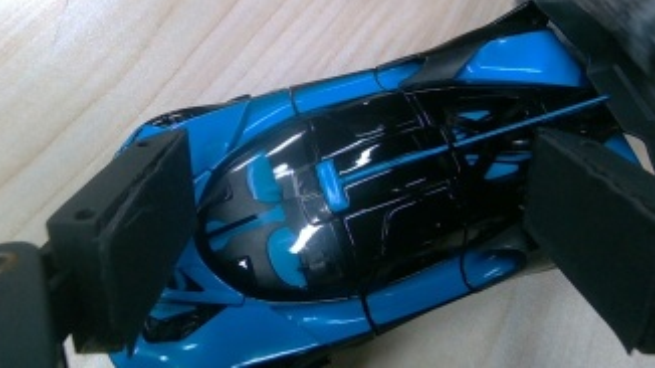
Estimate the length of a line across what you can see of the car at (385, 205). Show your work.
Actual span ≈ 6.2 cm
Edges: (344, 74), (419, 314)
Span in pixels = sqrt((419 - 344)^2 + (314 - 74)^2) = 251 px
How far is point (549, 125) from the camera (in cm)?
10.9
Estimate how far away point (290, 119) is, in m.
0.111
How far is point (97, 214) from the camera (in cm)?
6.1
